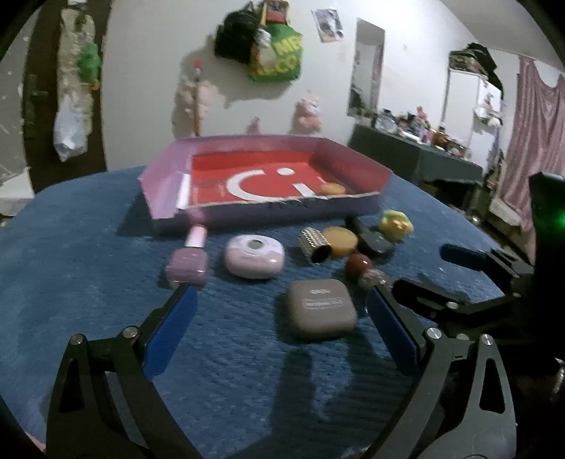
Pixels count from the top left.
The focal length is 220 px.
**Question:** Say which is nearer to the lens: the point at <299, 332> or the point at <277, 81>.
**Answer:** The point at <299, 332>

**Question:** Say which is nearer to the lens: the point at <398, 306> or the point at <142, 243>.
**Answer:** The point at <398, 306>

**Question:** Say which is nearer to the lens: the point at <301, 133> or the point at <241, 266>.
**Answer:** The point at <241, 266>

